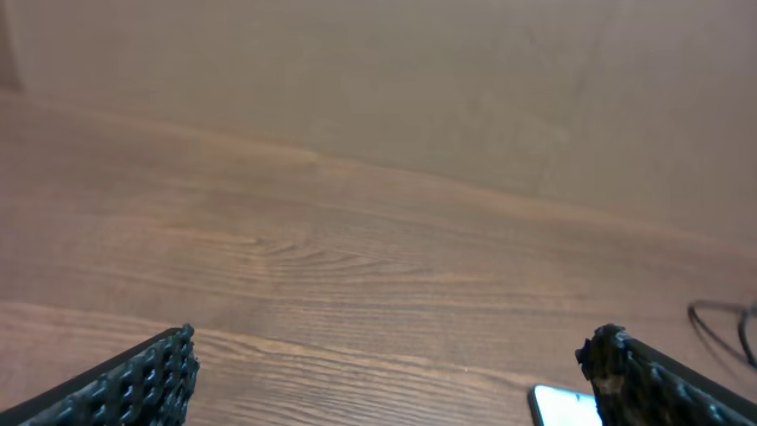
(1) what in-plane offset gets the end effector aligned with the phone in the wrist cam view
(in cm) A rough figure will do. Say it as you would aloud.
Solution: right fourteen centimetres, down nineteen centimetres
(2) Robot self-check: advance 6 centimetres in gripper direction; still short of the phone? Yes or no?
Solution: yes
